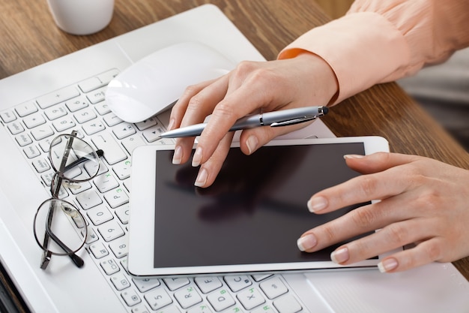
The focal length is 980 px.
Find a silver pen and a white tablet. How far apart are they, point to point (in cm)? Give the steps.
Silver pen: at (257, 120), depth ≈ 75.6 cm
White tablet: at (236, 209), depth ≈ 73.3 cm
Gap across the image ≈ 6.9 cm
Depth gap = 75.6 - 73.3 = 2.3 cm
Distance = √(gap across the image² + depth gap²) = √(6.9² + 2.3²) = 7.3 cm
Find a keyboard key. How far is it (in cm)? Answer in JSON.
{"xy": [58, 97], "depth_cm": 82.4}
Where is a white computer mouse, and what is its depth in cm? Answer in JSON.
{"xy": [162, 79], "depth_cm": 80.7}
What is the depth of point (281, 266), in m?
0.707
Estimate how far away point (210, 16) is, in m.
0.896
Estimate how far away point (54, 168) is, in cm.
76.9
